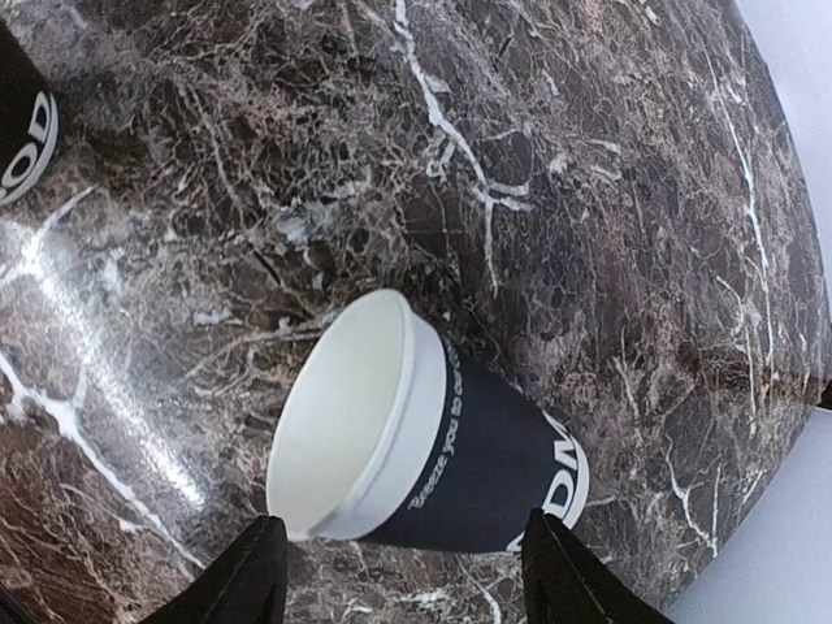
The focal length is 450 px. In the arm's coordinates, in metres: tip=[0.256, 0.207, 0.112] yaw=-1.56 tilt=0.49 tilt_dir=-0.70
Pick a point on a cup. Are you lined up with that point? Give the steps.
Cup: at (406, 447)
Spot straight below the gripper: (383, 505)
Offset right in the picture ~ 0.006 m
Offset up in the picture ~ 0.016 m
Picture right, in the arm's axes = (cos(yaw), sin(yaw)) = (cos(-1.56), sin(-1.56)) = (0.011, -1.000)
Picture up, in the arm's axes = (-sin(yaw), cos(yaw)) = (1.000, 0.011)
Move = offset right * picture right + offset up * picture up = 0.006 * (0.011, -1.000) + 0.016 * (1.000, 0.011) = (0.016, -0.006) m
New position = tip + move = (0.256, 0.207) + (0.016, -0.006) = (0.272, 0.201) m
Length of the move = sqrt(0.016**2 + (-0.006)**2) = 0.017 m
Lined up (within 0.02 m)? 0.017 < 0.02, so yes
